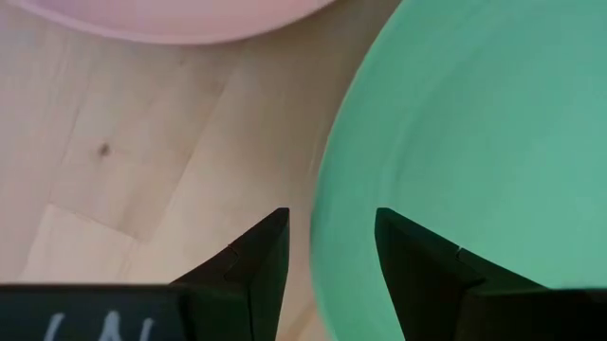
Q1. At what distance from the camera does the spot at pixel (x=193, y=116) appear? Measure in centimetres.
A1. 12.7

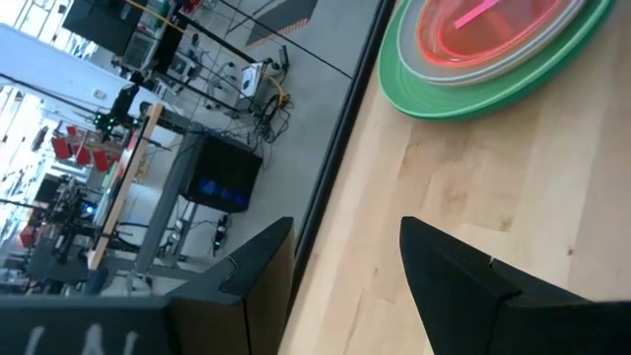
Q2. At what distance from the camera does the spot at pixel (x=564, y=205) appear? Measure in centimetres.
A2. 26.1

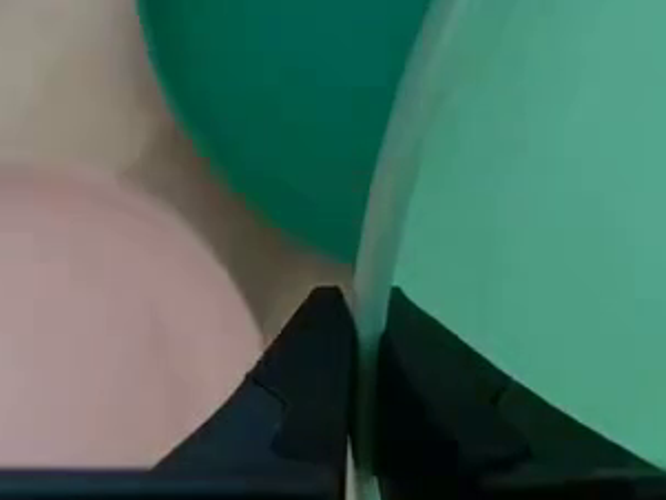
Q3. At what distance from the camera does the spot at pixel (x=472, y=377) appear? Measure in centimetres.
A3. 7.8

